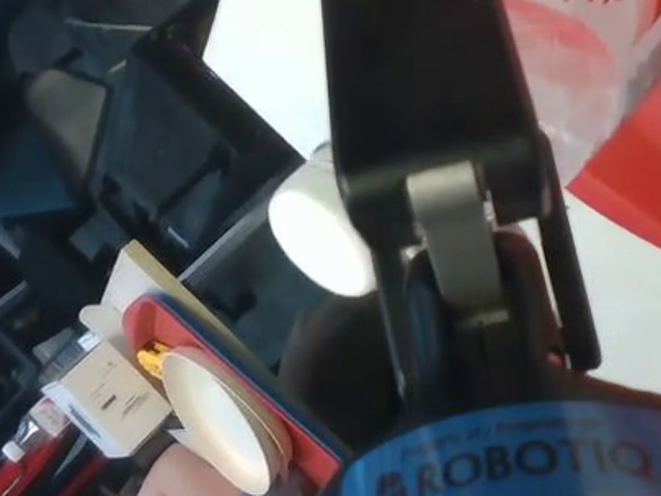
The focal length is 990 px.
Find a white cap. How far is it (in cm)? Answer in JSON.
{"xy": [312, 229], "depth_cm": 22.4}
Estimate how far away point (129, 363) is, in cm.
141.7
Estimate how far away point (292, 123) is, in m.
0.658
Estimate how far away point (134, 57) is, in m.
1.438
